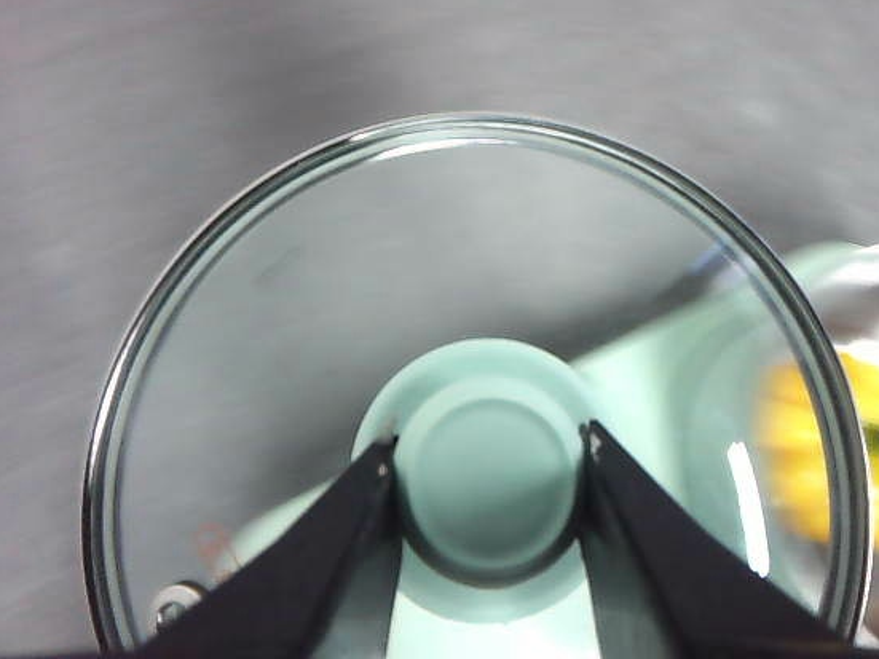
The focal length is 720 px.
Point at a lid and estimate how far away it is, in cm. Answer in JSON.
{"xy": [608, 291], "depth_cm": 39.9}
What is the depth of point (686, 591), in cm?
7.5
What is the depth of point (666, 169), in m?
0.17
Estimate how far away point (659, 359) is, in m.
0.33
